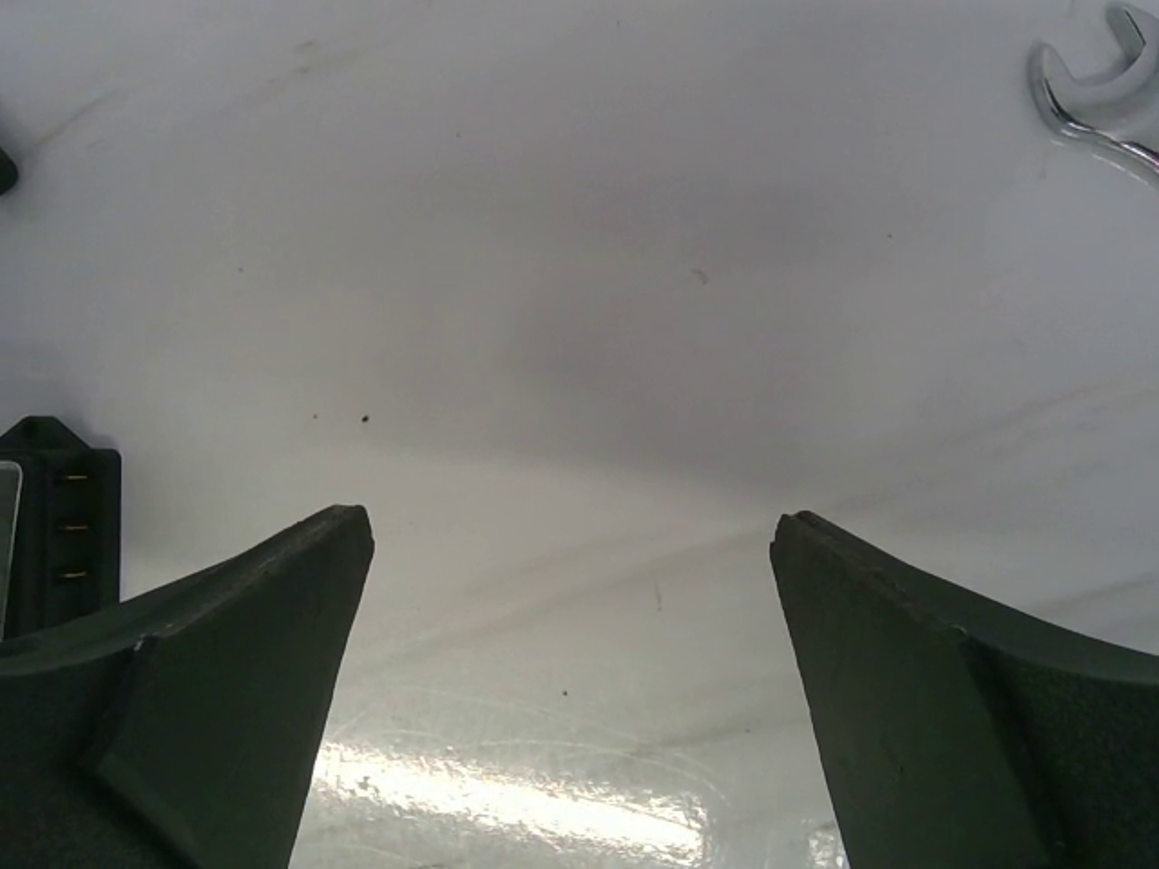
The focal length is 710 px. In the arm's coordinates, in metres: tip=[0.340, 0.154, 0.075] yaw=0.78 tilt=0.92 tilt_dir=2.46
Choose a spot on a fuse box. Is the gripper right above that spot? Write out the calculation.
Fuse box: pixel (55, 516)
Going straight down, the gripper lands at: (595, 508)
Gap right in the picture ≈ -0.162 m
Gap up in the picture ≈ -0.003 m
Picture right, in the arm's axes = (cos(yaw), sin(yaw)) = (cos(0.78), sin(0.78)) = (0.711, 0.703)
Picture up, in the arm's axes = (-sin(yaw), cos(yaw)) = (-0.703, 0.711)
Move = gap right * picture right + gap up * picture up = -0.162 * (0.711, 0.703) + (-0.003) * (-0.703, 0.711) = (-0.113, -0.116) m
Goal = tip + move = (0.340, 0.154) + (-0.113, -0.116) = (0.227, 0.038) m
Length of the move = sqrt((-0.113)^2 + (-0.116)^2) = 0.162 m
Lined up (within 0.02 m)? 0.162 >= 0.02, so no
